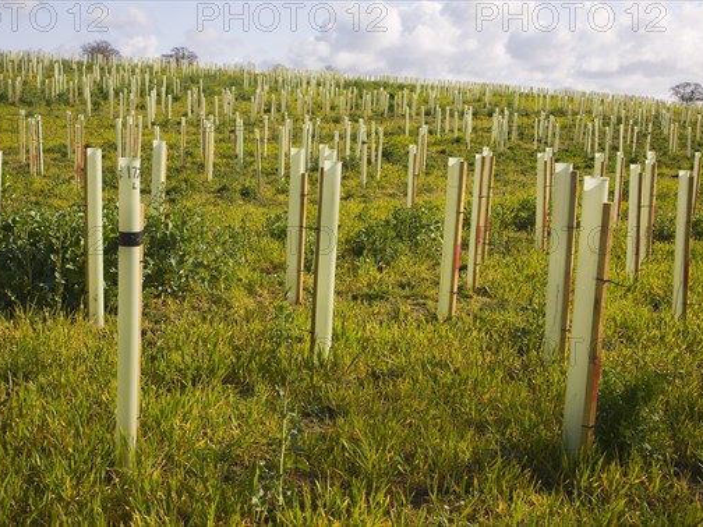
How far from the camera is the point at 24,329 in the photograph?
190 inches

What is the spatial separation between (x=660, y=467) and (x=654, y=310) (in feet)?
10.5

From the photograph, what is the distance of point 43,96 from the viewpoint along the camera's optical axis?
2921 centimetres

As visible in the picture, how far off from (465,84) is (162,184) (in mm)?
44456

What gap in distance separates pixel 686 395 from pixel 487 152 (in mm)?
3474

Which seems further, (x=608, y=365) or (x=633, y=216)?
(x=633, y=216)

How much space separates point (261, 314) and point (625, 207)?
954 centimetres

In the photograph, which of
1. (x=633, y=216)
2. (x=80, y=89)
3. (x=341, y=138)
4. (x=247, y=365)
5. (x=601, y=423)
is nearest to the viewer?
(x=601, y=423)

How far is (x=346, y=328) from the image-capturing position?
17.0 feet

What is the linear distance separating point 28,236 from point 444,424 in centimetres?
395

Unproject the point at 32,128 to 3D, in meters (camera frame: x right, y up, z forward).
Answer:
(-6.56, 2.77, 14.37)

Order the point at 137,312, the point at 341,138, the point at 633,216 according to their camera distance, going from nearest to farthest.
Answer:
the point at 137,312, the point at 633,216, the point at 341,138

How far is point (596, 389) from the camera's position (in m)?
3.47

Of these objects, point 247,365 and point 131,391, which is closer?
point 131,391

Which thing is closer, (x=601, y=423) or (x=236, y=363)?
(x=601, y=423)

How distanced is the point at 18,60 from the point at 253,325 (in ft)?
141

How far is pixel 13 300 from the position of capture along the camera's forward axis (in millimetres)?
5426

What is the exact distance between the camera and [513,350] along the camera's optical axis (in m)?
5.00

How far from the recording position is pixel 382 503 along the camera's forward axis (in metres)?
2.98

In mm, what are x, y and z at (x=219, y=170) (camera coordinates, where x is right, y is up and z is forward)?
(-2990, 2104, 15944)

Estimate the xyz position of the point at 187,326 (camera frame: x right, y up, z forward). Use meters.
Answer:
(-1.19, -0.46, 5.10)

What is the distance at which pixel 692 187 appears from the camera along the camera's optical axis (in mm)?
6136

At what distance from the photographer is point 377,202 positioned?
13.1 meters
